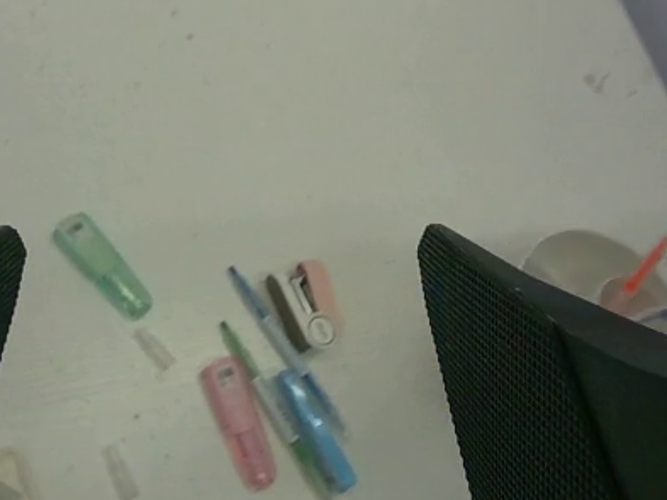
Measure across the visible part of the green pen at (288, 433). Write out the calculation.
Real span ≈ 13.7 cm
Opposite edges: (221, 323), (329, 499)
Span in pixels = √((329 − 221)² + (499 − 323)²) = 206 px
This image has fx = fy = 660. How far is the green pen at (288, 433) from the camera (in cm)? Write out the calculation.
Distance from the camera = focal length × real span ÷ span in pixels = 660 × 13.7 ÷ 206 = 43.9 cm
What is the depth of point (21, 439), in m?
0.403
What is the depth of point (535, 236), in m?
0.585
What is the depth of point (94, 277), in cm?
45.2
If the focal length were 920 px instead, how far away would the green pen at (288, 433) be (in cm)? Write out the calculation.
Distance from the camera = focal length × real span ÷ span in pixels = 920 × 13.7 ÷ 206 = 61.2 cm
